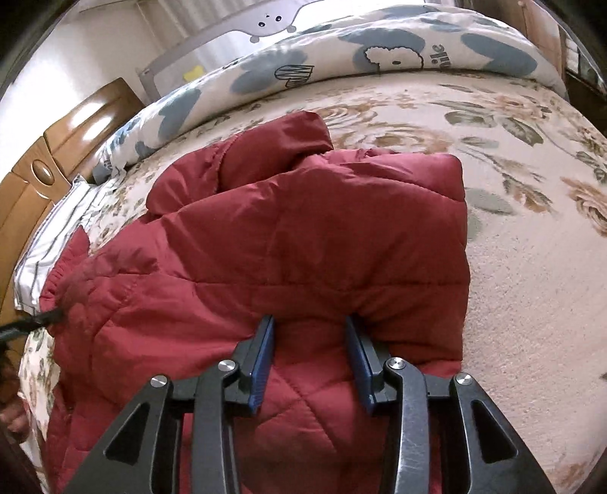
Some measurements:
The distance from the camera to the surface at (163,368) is 9.9 centimeters.
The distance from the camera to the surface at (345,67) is 43.6 centimeters.
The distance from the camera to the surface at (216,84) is 51.0 centimeters.
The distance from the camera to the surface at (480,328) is 11.2 centimeters.
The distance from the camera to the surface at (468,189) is 17.3 centimeters.
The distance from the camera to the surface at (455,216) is 9.3 centimeters.
